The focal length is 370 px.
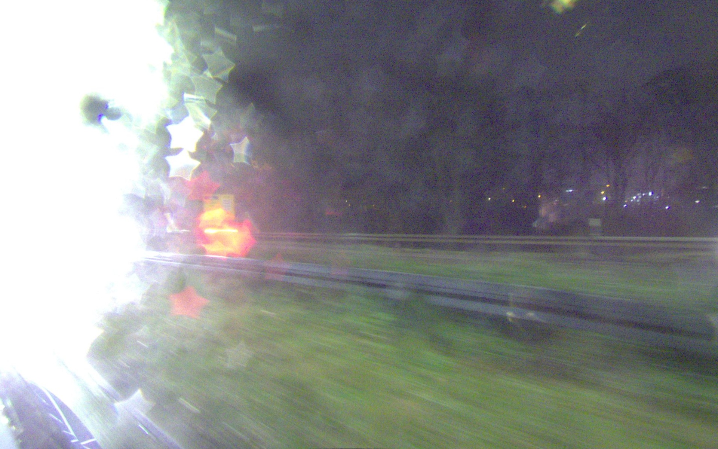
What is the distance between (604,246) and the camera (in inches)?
566

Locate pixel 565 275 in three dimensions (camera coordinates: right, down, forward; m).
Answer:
(1.73, 0.42, 3.05)

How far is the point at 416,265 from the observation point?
4704 mm

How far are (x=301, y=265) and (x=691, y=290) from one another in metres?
3.95

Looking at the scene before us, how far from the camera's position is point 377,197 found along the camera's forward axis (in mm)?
25282

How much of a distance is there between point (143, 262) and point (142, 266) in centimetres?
11

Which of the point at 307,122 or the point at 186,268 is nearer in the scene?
the point at 307,122

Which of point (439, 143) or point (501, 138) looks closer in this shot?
point (501, 138)

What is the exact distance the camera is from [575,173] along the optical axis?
3091cm

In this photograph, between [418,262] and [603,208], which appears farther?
[603,208]

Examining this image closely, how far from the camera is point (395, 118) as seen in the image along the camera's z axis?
2.45 m

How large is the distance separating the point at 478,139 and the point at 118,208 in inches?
2999

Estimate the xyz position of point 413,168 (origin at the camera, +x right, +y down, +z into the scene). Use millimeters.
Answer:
(3445, -3073, 21466)

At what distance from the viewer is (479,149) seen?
1665 centimetres

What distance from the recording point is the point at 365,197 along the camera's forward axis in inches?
969

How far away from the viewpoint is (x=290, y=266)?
528cm

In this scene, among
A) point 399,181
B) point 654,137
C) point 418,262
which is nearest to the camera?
point 418,262

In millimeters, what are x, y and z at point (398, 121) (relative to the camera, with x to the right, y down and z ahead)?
(299, -663, 2486)

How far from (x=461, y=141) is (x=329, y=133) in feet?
50.4

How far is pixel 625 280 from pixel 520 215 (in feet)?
108

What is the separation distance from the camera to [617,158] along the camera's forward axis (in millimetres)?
43750

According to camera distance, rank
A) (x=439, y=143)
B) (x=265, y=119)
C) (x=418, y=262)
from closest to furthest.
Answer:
(x=265, y=119)
(x=418, y=262)
(x=439, y=143)

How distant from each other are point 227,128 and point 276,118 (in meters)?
0.28
